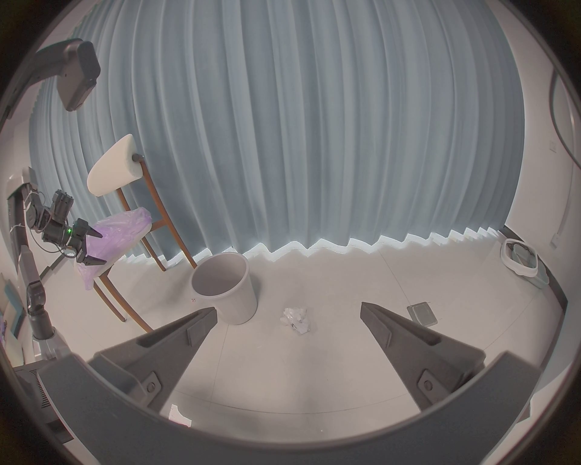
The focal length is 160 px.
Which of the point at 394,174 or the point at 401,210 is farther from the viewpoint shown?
the point at 401,210

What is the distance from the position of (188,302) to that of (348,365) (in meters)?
0.772

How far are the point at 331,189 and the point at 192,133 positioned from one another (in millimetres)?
754

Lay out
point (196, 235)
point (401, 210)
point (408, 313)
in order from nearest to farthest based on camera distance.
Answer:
1. point (408, 313)
2. point (401, 210)
3. point (196, 235)

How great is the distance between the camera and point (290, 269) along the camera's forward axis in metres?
0.844

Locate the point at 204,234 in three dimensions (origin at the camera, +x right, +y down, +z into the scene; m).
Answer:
(-0.509, 0.006, 0.864)

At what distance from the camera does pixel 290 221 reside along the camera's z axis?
3.034 ft

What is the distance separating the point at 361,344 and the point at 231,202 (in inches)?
33.44

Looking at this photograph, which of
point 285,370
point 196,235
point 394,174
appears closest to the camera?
point 285,370

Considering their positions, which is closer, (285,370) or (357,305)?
(285,370)

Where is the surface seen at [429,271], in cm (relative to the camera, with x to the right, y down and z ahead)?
(78.3, 21.4, 69.8)

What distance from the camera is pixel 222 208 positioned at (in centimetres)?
75.9

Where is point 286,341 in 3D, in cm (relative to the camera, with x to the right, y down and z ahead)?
(-1.3, 40.2, 51.8)

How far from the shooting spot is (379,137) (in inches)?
23.52

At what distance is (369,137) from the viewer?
605 millimetres

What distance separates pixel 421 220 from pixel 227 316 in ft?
3.897

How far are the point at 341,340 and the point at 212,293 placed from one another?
555 millimetres

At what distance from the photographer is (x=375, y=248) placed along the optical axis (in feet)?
3.033

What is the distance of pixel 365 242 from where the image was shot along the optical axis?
36.19 inches

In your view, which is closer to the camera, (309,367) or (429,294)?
(309,367)

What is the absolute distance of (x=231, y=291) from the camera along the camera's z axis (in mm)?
451

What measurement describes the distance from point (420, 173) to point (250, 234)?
102.5 cm

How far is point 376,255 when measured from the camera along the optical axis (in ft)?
2.860
